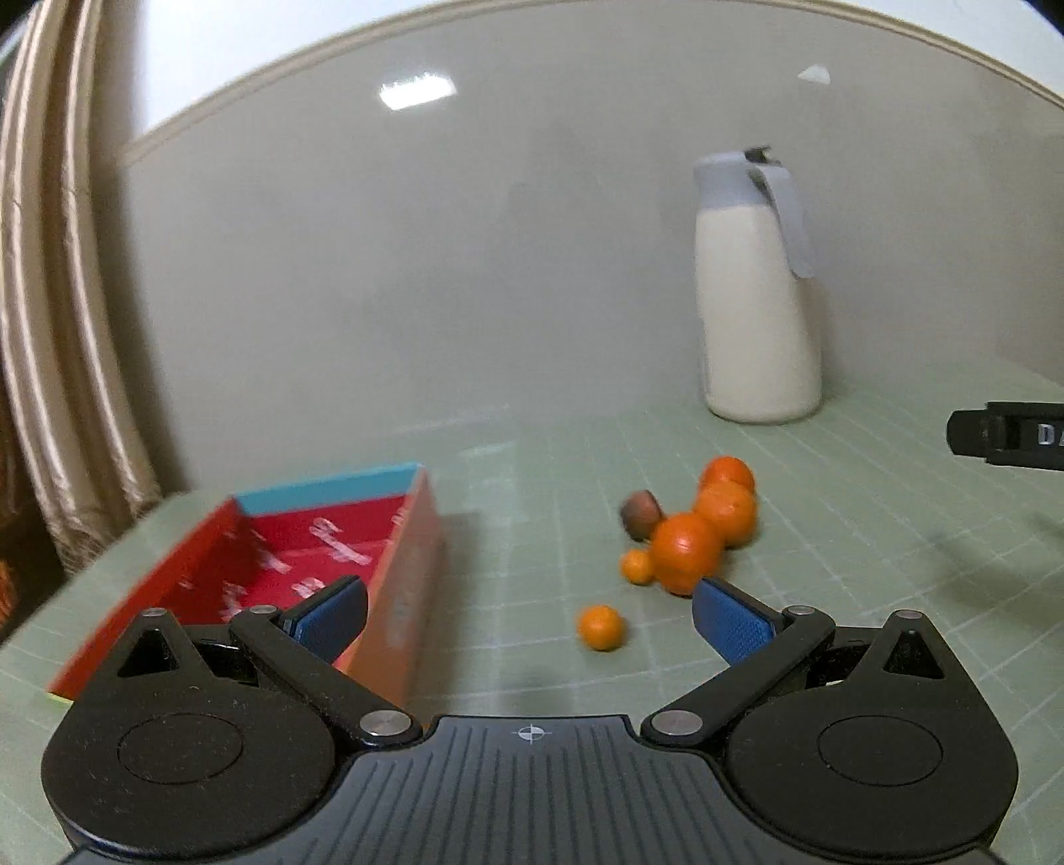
For a two-finger grasp, how wide is the small orange fruit at pixel <600, 627>? (in centimeters) Roughly is fine.
2cm.
Along the viewing direction, how far away is the white jug? (in centimeters) Roughly is fine.
40cm.
Depth estimate for the green table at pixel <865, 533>, please. (in centimeters) Roughly is fine.
25cm.
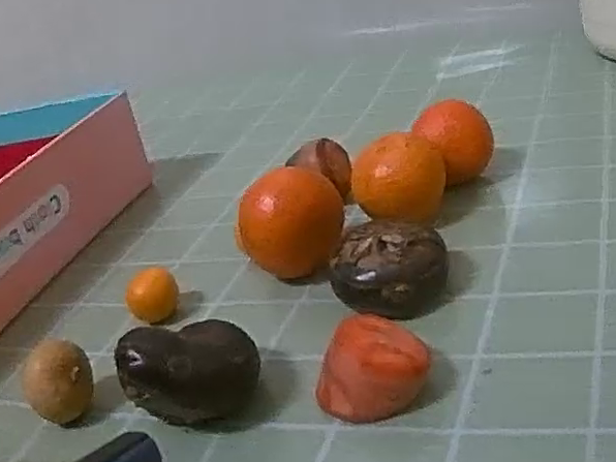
For a two-finger grasp, how wide is the red-orange wedge? (in centimeters) Roughly is fine.
3cm.
Along the viewing direction, how far away is the tan oval fruit? (in centimeters) Roughly is fine.
23cm.
Depth estimate for the red-orange wedge, please. (in centimeters) Roughly is fine.
21cm.
